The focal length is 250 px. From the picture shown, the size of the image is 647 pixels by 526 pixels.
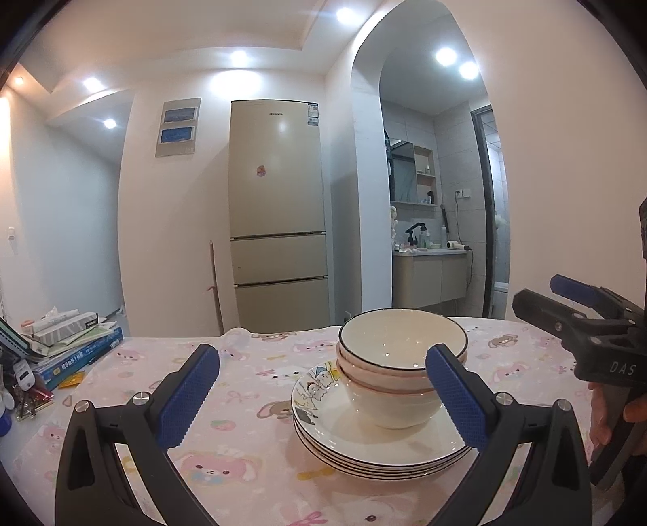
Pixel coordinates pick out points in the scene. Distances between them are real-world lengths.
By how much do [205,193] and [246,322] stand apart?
961 millimetres

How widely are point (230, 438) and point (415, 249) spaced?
5.580 feet

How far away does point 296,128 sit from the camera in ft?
4.050

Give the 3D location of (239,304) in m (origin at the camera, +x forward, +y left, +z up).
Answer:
(1.250, 0.437, -0.165)

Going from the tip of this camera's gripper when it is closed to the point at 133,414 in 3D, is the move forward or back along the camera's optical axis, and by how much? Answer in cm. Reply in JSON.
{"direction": "back", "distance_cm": 8.0}

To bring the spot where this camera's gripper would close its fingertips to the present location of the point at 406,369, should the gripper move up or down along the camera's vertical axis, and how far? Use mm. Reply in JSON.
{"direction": "down", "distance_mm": 31}

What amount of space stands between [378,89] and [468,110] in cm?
103.3

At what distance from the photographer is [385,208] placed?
5.107 ft

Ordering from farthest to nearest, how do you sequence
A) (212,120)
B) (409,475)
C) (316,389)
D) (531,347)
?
(212,120), (531,347), (316,389), (409,475)

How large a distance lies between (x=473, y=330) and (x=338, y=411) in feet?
1.275

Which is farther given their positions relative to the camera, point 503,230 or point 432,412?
point 503,230

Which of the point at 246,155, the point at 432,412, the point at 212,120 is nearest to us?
the point at 432,412

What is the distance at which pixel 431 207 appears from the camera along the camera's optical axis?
2.205 meters

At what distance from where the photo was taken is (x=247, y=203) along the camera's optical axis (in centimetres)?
120.6

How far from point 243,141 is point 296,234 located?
0.599m

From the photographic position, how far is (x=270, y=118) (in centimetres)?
117.7

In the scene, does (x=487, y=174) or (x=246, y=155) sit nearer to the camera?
(x=246, y=155)

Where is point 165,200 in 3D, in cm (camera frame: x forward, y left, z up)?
(145.0, 111.1, 51.3)

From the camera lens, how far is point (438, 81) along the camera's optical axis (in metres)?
1.536

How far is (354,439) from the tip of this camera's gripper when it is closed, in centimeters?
13.6

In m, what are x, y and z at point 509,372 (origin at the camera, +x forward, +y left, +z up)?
(0.277, -0.284, -0.151)

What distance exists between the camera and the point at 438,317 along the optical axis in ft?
0.769

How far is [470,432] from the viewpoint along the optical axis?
0.198ft

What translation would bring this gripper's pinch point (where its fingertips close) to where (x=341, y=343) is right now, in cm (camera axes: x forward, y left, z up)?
(6.6, -1.5, -2.2)

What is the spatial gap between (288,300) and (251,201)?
0.560m

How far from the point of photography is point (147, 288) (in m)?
1.463

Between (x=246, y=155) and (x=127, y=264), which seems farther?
(x=127, y=264)
